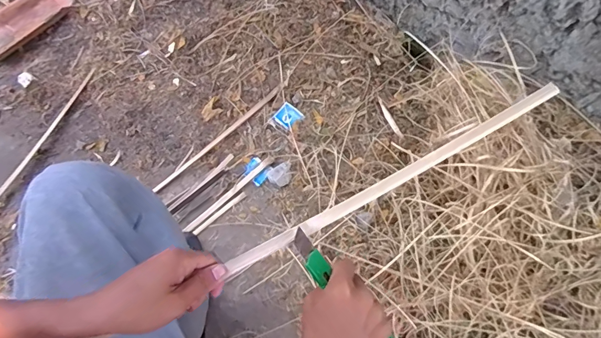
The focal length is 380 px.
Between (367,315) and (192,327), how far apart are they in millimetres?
433

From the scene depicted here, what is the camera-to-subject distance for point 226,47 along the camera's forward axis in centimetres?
110.6

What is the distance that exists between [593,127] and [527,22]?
28.7cm

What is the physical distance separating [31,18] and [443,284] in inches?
56.03

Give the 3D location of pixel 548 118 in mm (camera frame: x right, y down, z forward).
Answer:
(584, -118, 905)

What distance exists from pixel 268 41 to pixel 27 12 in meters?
0.816

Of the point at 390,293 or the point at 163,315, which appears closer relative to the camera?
the point at 163,315

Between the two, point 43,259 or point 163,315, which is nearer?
point 163,315

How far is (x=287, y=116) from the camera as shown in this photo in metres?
1.022

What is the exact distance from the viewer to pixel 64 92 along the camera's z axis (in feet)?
3.706

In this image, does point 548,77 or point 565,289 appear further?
point 548,77

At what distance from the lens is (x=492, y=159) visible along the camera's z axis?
2.532ft

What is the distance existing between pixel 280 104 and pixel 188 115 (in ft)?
0.848

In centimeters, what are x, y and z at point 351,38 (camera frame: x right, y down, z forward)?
(14.5, -37.2, 109.3)

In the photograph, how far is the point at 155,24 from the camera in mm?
1159

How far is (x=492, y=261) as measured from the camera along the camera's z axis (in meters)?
0.758

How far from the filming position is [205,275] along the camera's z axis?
39.7 cm

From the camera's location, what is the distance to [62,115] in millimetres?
1091

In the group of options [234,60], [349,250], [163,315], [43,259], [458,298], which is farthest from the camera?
[234,60]

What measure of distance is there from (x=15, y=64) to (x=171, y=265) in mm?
1167

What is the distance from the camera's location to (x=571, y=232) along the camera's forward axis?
770 mm

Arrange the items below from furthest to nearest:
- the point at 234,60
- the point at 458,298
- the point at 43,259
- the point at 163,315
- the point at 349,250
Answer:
1. the point at 234,60
2. the point at 349,250
3. the point at 458,298
4. the point at 43,259
5. the point at 163,315

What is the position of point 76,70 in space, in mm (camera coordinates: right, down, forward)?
(-673, -295, 1155)
